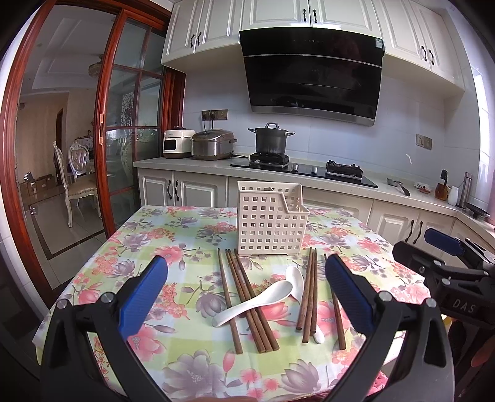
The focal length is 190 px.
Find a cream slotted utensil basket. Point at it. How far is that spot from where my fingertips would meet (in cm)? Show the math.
Where the fingertips would meet: at (246, 253), depth ≈ 13.1 cm
Cream slotted utensil basket: at (272, 214), depth ≈ 37.4 cm
Forward = object depth - fingertip depth = 37.4 - 13.1 = 24.3 cm
Right of the fingertips ≈ 5.1 cm
Down from the fingertips ≈ -1.4 cm
Straight-line distance = √(forward² + right² + down²) = √(24.3² + 5.1² + (-1.4)²) = 24.9 cm
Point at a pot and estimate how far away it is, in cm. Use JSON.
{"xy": [270, 140], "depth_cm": 107.3}
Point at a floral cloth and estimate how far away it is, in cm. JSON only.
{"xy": [189, 357], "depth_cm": 17.3}
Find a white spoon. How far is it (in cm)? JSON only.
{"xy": [281, 289], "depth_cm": 29.4}
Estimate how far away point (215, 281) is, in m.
0.32
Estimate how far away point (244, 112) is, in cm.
142.7
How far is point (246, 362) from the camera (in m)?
0.17
